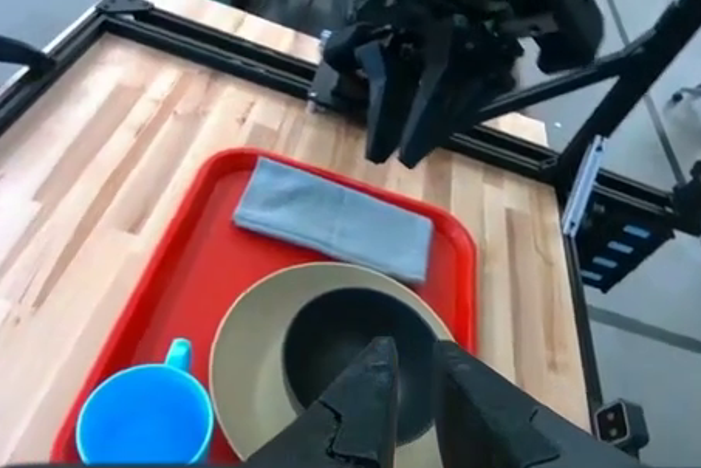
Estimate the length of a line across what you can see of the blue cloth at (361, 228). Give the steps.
Actual size ≈ 23.6 cm
Edge pixels: (247, 190), (427, 250)
Apparent size = sqrt((427 - 247)^2 + (250 - 190)^2) = 190 px
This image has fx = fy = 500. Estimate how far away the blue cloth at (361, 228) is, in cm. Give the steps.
Depth = focal length * actual size / apparent size = 500 * 23.6 / 190 = 62.1 cm
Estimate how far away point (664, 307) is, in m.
2.21
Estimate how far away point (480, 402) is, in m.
0.08
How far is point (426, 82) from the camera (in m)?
0.29
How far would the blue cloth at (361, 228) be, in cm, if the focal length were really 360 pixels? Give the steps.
Depth = focal length * actual size / apparent size = 360 * 23.6 / 190 = 44.7 cm
